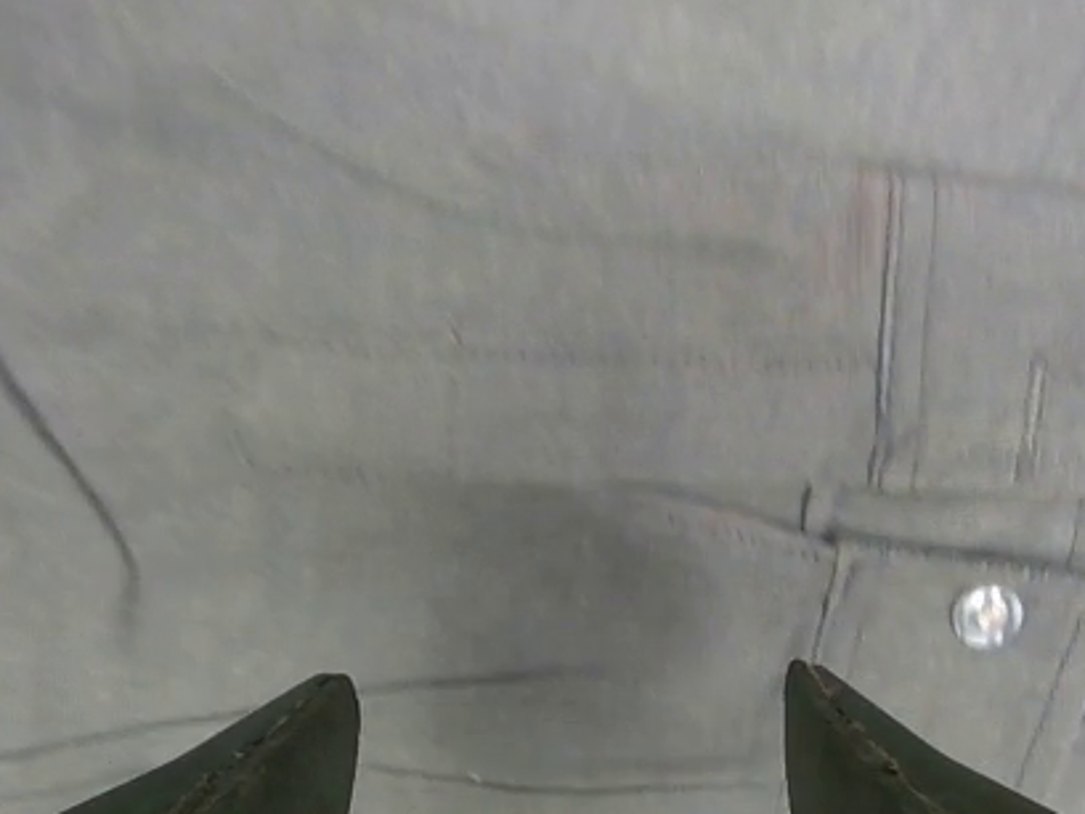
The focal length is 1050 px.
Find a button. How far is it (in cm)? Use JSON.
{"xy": [985, 616], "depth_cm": 20.1}
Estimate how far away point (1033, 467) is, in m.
0.190
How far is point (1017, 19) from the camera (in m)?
0.163
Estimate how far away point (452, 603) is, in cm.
18.9
